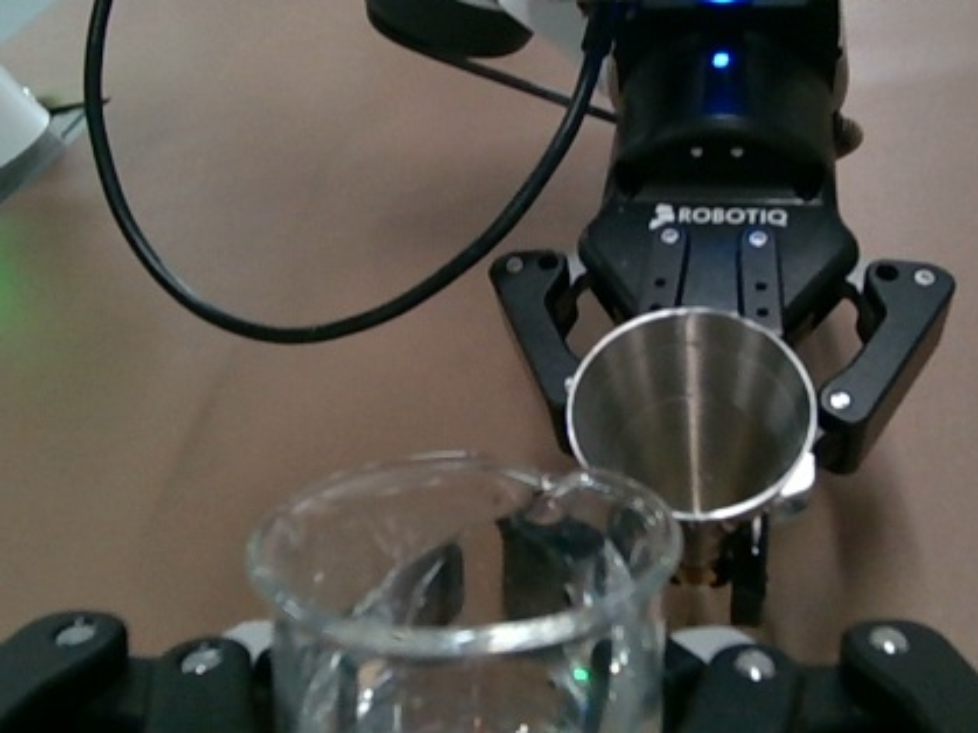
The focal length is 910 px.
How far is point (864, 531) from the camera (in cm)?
30.0
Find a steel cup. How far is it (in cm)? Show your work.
Location: (699, 414)
Edge pixels: (590, 348), (796, 468)
Size in pixels = sqrt((796 - 590)^2 + (468 - 348)^2) = 238 px
Actual size: about 4.7 cm
Depth = focal length * actual size / size in pixels = 910 * 4.7 / 238 = 18.0 cm
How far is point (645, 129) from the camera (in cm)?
23.2
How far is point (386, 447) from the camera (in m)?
0.382
